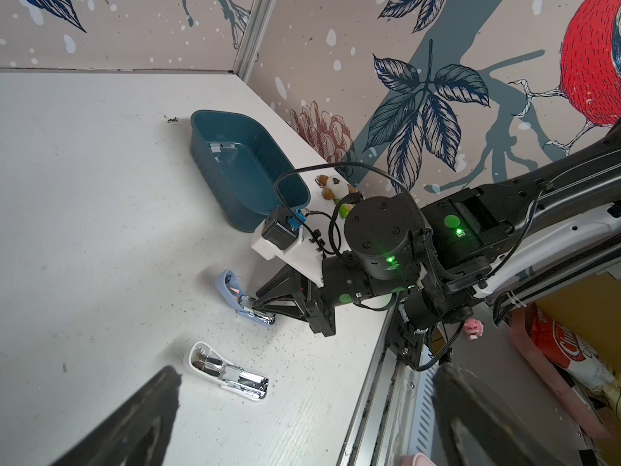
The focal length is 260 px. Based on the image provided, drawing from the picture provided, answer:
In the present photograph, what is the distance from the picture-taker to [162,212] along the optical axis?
0.392 meters

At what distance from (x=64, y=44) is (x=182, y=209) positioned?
37.3 cm

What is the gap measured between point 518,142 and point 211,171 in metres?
0.645

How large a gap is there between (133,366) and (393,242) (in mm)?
287

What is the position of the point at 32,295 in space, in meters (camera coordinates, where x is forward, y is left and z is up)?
(0.260, 0.282, -0.059)

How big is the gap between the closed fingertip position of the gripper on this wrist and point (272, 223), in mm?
181

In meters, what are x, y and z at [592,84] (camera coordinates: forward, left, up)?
(0.494, -0.526, 0.258)

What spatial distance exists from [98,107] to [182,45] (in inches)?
12.01

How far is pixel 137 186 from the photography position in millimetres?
394

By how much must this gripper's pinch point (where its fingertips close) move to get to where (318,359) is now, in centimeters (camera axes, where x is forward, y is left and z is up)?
(29.5, -1.5, -12.5)

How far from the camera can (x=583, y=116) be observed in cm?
51.8

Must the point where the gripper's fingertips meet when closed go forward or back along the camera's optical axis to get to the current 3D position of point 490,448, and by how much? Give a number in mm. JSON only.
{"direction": "back", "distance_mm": 26}

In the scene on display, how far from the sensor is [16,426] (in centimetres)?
21.2

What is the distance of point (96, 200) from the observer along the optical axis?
0.350 m

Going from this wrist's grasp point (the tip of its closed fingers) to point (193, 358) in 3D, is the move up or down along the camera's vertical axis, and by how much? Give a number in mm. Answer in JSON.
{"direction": "down", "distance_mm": 75}

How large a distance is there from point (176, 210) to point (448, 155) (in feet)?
2.058

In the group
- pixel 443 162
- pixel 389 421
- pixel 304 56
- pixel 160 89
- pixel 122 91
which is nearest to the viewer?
pixel 389 421

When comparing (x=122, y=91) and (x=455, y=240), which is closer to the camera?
(x=455, y=240)

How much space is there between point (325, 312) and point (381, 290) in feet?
0.221

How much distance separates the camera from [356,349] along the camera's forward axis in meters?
0.435

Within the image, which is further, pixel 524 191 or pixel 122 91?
pixel 122 91

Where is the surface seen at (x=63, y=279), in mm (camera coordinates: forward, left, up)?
(281, 270, -48)

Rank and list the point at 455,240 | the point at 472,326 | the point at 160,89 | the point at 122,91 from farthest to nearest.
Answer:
the point at 472,326, the point at 160,89, the point at 122,91, the point at 455,240

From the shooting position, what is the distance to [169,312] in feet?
1.049

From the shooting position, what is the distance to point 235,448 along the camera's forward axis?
279mm

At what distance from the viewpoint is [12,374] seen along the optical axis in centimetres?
22.5
